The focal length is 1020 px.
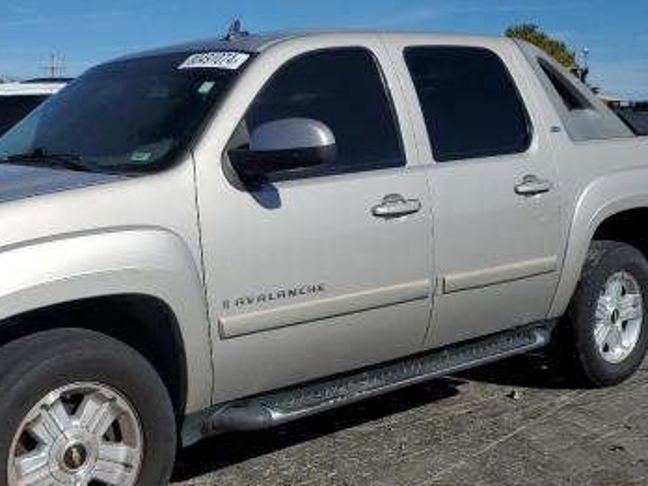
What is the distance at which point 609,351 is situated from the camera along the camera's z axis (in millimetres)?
5674

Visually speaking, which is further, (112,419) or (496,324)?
(496,324)

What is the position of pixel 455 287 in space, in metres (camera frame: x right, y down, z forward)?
(0.57, 0.20, 4.54)

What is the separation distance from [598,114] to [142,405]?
334 cm

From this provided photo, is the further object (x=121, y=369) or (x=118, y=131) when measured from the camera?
(x=118, y=131)

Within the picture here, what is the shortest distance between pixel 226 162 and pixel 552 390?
271 centimetres

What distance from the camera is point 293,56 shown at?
4.19 meters

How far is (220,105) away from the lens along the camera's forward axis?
3.88 metres

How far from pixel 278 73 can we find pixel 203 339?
116 centimetres

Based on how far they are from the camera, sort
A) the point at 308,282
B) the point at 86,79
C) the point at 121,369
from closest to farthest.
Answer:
the point at 121,369, the point at 308,282, the point at 86,79

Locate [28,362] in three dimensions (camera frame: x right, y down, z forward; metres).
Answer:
(-0.92, 0.37, 3.09)

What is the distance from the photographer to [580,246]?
5235mm

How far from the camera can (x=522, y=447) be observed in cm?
468

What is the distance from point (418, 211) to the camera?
14.3ft

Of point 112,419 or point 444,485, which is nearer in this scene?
point 112,419

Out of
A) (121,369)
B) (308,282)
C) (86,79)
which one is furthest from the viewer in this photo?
(86,79)

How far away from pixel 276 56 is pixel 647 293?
275 cm

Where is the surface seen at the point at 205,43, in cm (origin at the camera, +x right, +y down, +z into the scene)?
(-52, -87, 448)

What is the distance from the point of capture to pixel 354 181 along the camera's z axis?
13.6 ft

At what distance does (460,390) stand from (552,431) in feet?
2.54

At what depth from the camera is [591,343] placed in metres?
5.46

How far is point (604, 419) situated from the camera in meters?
5.12

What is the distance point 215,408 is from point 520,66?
2.52 metres
